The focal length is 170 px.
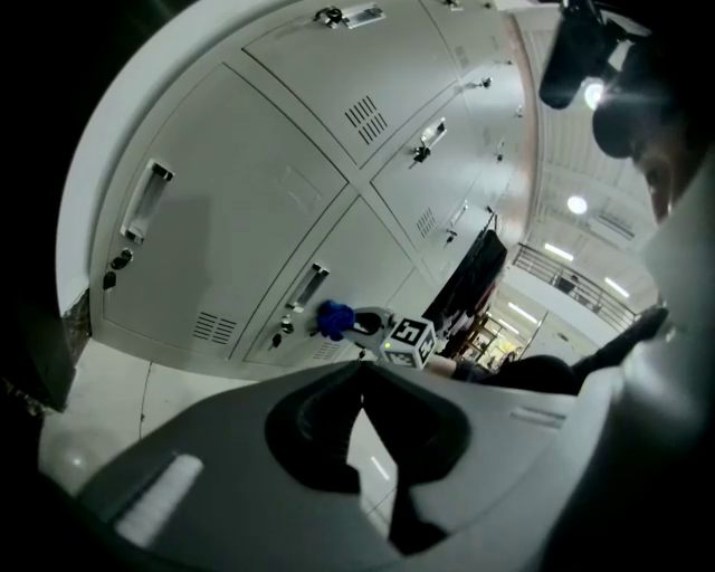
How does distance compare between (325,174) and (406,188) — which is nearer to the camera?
(325,174)

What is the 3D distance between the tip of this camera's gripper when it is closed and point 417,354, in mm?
176

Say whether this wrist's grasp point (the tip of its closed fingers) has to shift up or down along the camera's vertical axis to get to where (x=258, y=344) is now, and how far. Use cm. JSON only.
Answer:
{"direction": "down", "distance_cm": 7.4}

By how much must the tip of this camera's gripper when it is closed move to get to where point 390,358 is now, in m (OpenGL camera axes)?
(0.049, -0.079, -0.176)

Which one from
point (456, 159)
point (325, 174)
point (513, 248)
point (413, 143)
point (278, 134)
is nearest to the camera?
point (278, 134)

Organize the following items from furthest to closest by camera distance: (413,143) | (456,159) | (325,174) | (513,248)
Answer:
(513,248)
(456,159)
(413,143)
(325,174)

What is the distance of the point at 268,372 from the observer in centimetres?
36.5

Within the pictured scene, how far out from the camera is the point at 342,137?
8.46 inches

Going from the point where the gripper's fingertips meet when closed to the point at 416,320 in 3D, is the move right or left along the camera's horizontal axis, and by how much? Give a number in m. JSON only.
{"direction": "right", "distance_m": 0.097}

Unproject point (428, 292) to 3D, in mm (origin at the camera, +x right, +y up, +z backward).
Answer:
(272, -31, -628)

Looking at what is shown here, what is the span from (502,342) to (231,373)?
462.1cm

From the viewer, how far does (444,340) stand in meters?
1.353

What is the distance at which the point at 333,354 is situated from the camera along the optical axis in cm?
47.7

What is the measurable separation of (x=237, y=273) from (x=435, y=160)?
48.0 centimetres

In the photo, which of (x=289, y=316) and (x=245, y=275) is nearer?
(x=245, y=275)

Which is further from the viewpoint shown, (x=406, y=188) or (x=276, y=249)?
(x=406, y=188)

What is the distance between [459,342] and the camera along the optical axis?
211.9 cm

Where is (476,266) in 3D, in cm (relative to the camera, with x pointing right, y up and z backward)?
(93.4, 14.1, -117.4)

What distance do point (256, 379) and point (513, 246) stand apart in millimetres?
4879

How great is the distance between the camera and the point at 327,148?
0.213 meters

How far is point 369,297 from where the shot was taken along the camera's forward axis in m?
0.437

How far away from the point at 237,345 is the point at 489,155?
3.253ft

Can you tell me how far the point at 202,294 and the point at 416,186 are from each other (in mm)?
465

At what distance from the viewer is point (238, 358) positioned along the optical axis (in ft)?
0.978

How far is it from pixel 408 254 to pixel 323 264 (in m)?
0.242

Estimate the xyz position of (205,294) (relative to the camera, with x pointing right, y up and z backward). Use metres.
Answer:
(-0.242, -0.016, -0.212)

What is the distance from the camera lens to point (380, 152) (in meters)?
0.259
